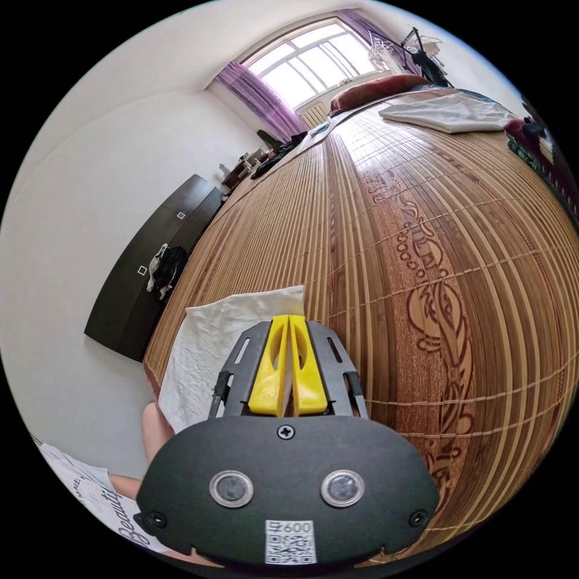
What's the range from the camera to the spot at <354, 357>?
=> 5.0 in
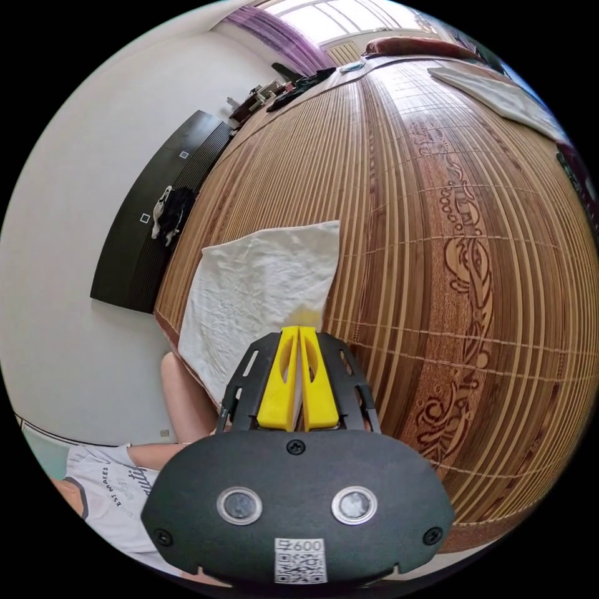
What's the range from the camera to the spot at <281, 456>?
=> 1.5 in
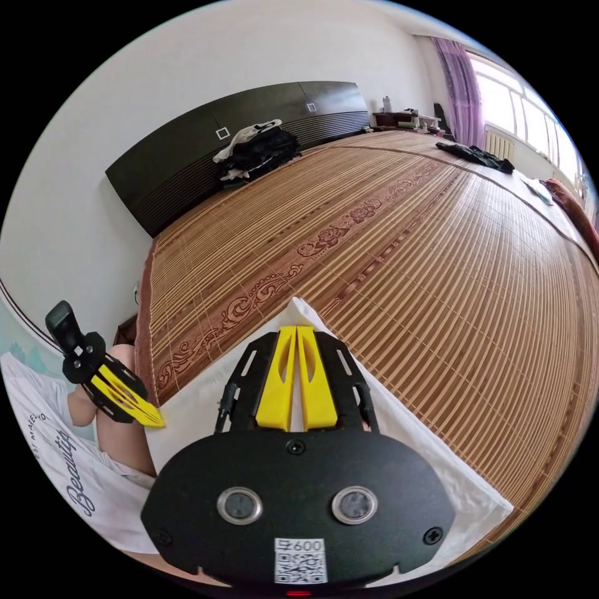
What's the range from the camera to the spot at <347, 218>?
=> 13.6 in
